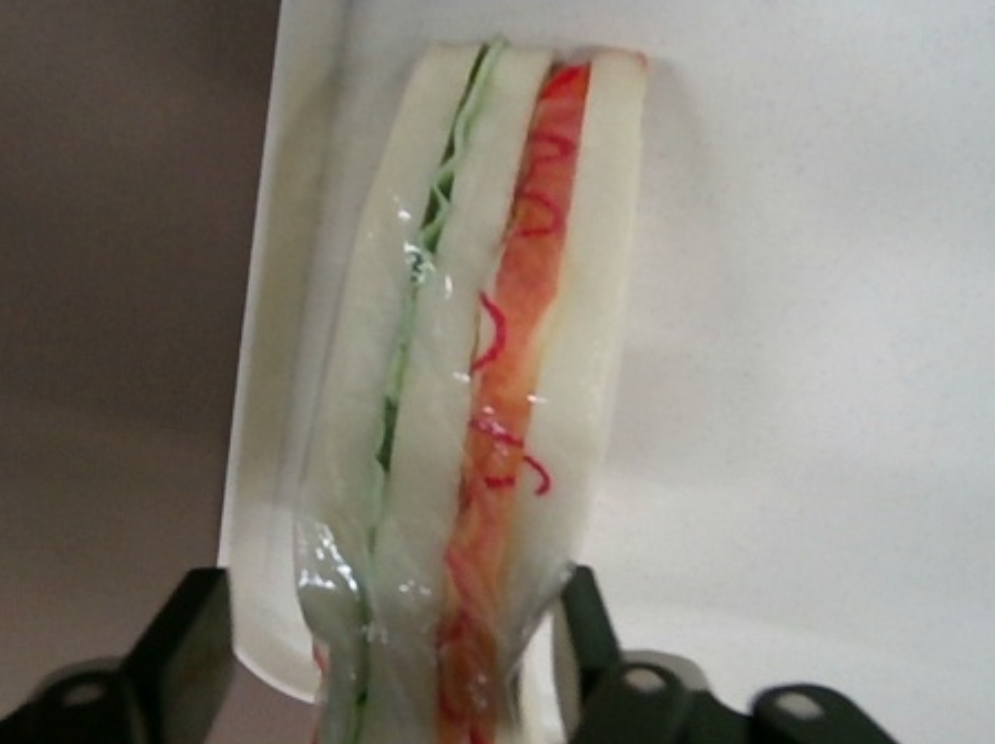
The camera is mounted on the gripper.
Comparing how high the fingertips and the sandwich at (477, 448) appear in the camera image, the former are lower.
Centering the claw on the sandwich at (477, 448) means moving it 0.4 inches right and 1.3 inches up.
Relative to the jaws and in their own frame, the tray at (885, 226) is 3.8 inches right, 2.7 inches up and 1.3 inches forward.
